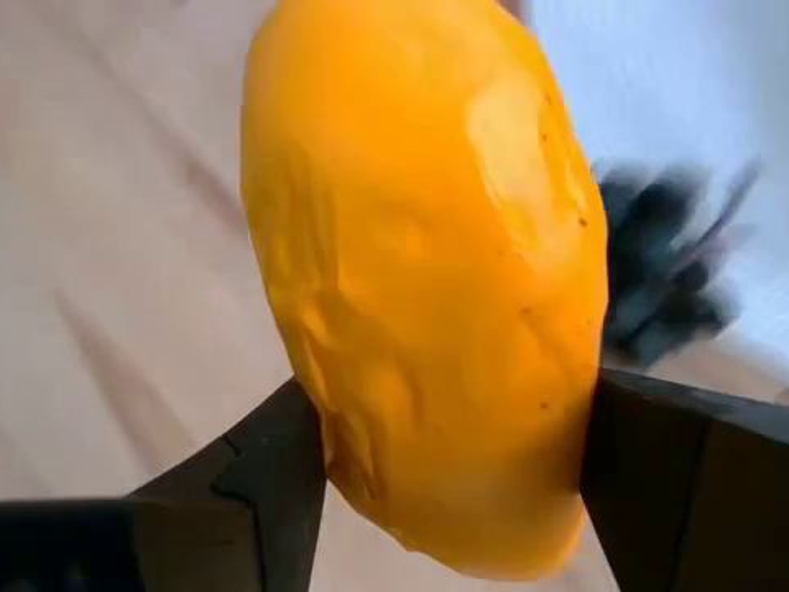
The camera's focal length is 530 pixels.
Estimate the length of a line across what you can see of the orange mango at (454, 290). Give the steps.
Physical size ≈ 5.5 cm
Endpoints: (267, 290), (607, 290)
Size in the image = 607 - 267 = 340 px
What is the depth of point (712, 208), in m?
0.211
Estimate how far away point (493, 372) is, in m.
0.081
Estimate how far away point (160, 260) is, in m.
0.263
